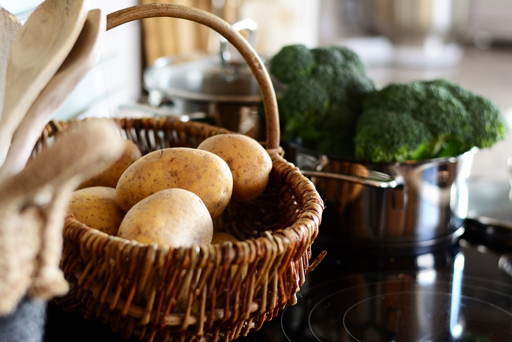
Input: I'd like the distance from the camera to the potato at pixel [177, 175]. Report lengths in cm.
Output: Approximately 68.2cm
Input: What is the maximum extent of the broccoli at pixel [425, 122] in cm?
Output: Approximately 16.2cm
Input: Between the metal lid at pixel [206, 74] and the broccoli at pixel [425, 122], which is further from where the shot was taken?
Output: The metal lid
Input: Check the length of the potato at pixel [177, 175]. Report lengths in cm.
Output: Approximately 9.8cm
